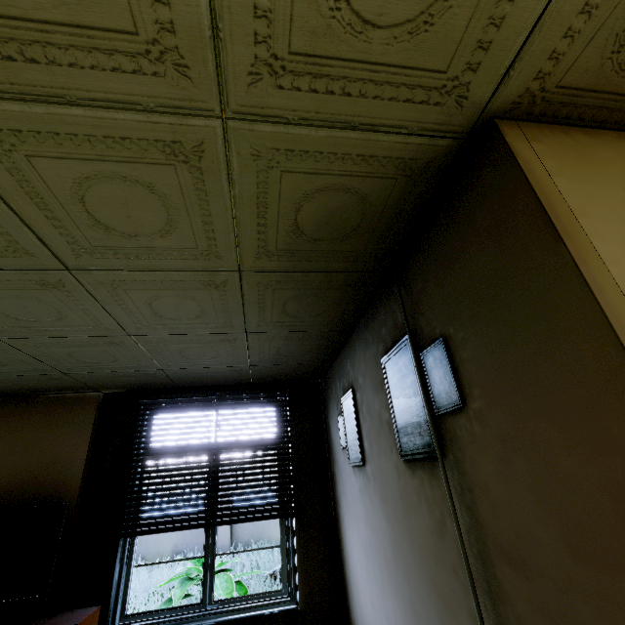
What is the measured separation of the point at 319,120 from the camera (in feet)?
3.95

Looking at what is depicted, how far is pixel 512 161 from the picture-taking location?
1.15 m

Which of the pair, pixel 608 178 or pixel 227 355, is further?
pixel 227 355

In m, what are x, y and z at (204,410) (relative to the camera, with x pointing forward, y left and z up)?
(4.27, 1.48, -1.34)

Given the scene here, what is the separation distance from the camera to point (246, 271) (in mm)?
2049

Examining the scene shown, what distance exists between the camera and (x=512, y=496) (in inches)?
46.3

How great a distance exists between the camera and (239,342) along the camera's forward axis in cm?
310

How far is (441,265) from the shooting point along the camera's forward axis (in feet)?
5.27

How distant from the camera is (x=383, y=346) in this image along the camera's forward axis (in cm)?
238

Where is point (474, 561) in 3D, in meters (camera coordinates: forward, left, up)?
(1.39, -0.72, -1.11)

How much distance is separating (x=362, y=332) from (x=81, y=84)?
2.38 meters

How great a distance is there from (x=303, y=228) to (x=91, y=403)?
402 cm

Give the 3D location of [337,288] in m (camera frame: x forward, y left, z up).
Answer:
(2.34, -0.19, 0.18)

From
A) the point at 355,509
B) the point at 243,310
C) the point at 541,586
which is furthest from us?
the point at 355,509

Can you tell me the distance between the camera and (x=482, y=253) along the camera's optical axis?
131 centimetres

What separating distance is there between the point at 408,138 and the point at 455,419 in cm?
129

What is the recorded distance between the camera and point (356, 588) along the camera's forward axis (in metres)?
3.14

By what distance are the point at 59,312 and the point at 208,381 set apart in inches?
85.5

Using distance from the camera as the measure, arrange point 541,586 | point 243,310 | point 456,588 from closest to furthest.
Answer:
point 541,586, point 456,588, point 243,310

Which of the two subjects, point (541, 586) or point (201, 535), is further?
point (201, 535)

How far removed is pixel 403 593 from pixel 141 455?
3.30 metres

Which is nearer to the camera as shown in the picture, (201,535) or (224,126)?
(224,126)

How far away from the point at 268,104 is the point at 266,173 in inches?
11.7
